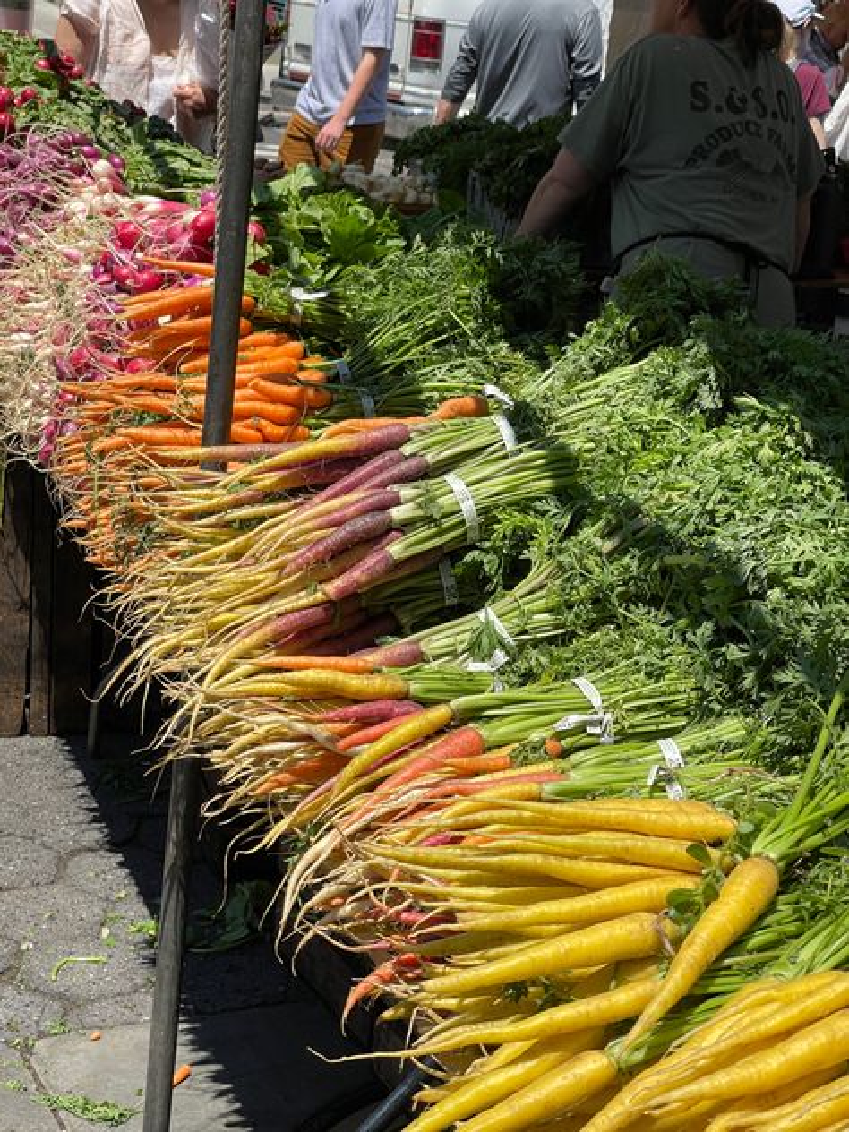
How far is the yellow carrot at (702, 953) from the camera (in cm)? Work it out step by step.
Endpoints: (763, 857), (631, 1045)
True span ≈ 24.9 cm
Apparent span = √((763 − 631)² + (1045 − 857)²) = 230 px
Focal length ≈ 1590 px
Distance = focal length × true span / apparent span = 1590 × 24.9 / 230 = 172.1 cm
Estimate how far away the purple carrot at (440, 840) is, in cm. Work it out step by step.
Endpoints: (420, 843), (460, 837)
True span ≈ 5.4 cm
Apparent span = √((460 − 420)² + (843 − 837)²) = 40 px
Distance = focal length × true span / apparent span = 1590 × 5.4 / 40 = 214.7 cm
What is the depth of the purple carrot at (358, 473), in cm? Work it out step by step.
Endpoints: (310, 504), (401, 452)
True span ≈ 18.6 cm
Apparent span = √((401 − 310)² + (504 − 452)²) = 105 px
Distance = focal length × true span / apparent span = 1590 × 18.6 / 105 = 281.7 cm
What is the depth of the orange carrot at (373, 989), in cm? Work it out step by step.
Endpoints: (341, 1014), (418, 956)
True span ≈ 12.6 cm
Apparent span = √((418 − 341)² + (1014 − 956)²) = 96 px
Distance = focal length × true span / apparent span = 1590 × 12.6 / 96 = 208.7 cm
